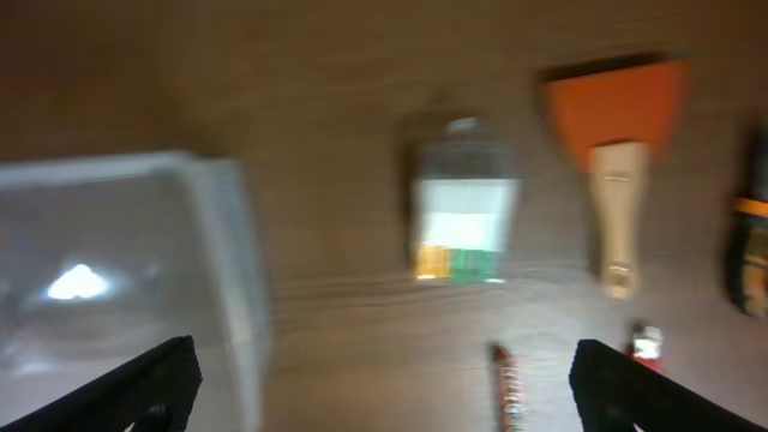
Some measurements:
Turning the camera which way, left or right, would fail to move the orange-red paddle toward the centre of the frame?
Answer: left
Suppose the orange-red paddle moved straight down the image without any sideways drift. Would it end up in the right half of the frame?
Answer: yes
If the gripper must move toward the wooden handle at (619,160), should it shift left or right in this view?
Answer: right
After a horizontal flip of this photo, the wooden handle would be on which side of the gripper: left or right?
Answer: left
